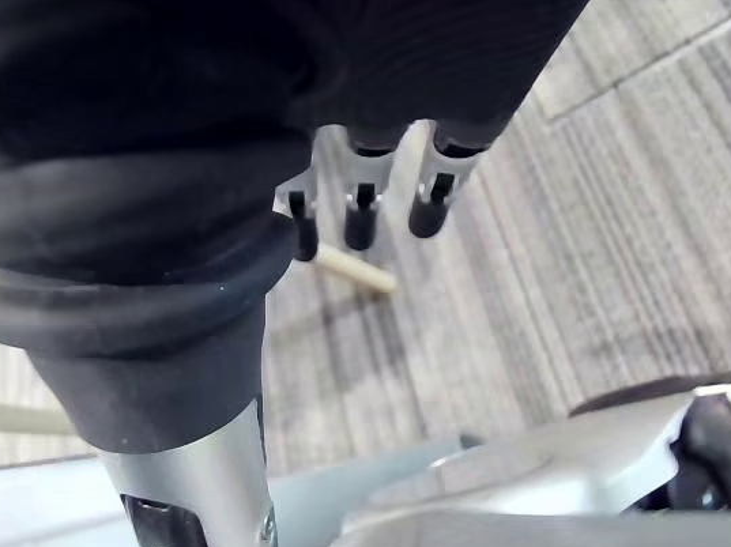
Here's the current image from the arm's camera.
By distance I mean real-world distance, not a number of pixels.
Can you measure the spot at (568, 48) to the spot at (40, 464)? Use a full sentence. The vector from the spot at (568, 48) to the spot at (40, 464) has a length of 810 millimetres.
Can you measure the spot at (320, 410) to the spot at (436, 188)? Use a full sentence. The vector from the spot at (320, 410) to the spot at (436, 188) has a length of 422 millimetres.
Can you measure the spot at (615, 427) to the spot at (724, 504)? Use a full sentence. The vector from the spot at (615, 427) to the spot at (724, 504) has a length of 35 millimetres.
So is the spot at (615, 427) further from the camera than 100 millimetres, would you say? Yep.
How far is the spot at (40, 464) from me, looking through this camera? Use a full sentence. The distance between the camera and the spot at (40, 464) comes out to 534 millimetres.
what's the gap in depth from the spot at (724, 504) to the spot at (568, 48)
Use a full sentence. Along the optical axis, the spot at (568, 48) is offset behind the spot at (724, 504) by 287 millimetres.
the depth at the spot at (415, 338)? Use a full sentence. The image puts the spot at (415, 338) at a depth of 458 millimetres.
